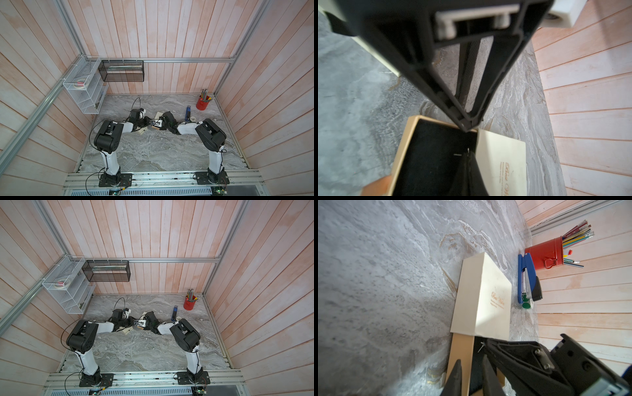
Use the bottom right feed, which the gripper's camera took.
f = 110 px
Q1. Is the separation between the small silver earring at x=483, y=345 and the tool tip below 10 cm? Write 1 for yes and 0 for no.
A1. 1

